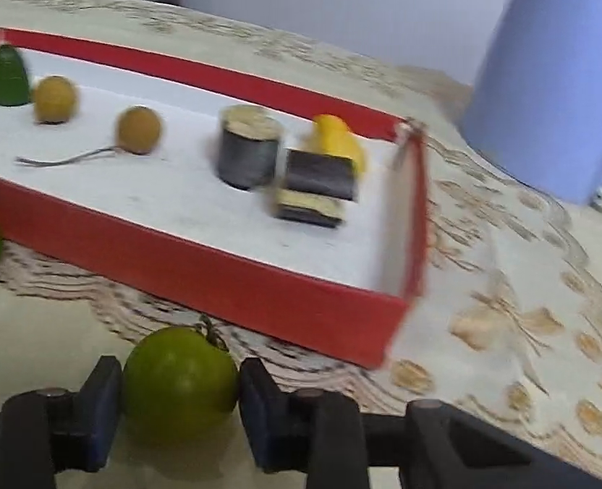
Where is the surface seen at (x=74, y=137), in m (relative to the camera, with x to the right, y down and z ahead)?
(-0.131, -0.064, 0.293)

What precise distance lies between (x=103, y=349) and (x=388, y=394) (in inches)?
4.27

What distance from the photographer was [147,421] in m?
0.124

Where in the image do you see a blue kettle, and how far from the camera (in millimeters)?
(566, 61), 380 millimeters

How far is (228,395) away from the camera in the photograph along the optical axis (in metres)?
0.129

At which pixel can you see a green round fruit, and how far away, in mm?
[180, 383], 124 mm

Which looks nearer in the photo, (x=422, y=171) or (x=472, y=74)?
(x=422, y=171)

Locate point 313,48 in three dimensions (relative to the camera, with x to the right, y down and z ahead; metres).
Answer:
(0.021, -0.223, 0.592)

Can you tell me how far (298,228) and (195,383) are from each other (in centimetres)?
15.6

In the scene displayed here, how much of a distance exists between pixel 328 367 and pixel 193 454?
67 mm

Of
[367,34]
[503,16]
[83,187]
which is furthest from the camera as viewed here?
[367,34]

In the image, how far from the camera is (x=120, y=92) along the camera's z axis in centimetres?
35.6

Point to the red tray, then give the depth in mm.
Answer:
(124,253), 194 mm

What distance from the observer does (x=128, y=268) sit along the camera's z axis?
0.653 ft

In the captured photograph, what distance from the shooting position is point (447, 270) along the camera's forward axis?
0.280 metres

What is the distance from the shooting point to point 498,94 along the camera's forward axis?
0.431m

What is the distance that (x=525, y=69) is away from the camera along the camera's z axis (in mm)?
404

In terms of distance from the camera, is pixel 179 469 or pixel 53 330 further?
pixel 53 330

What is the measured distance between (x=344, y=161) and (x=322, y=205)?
0.083ft

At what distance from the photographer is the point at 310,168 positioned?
25.9 centimetres
